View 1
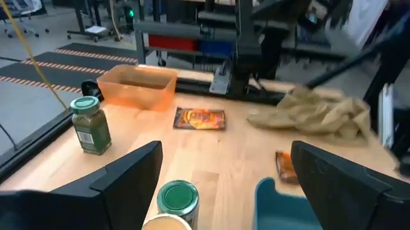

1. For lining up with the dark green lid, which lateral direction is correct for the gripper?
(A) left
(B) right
A
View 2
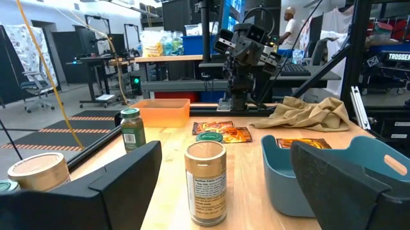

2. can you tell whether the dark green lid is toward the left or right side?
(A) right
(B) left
B
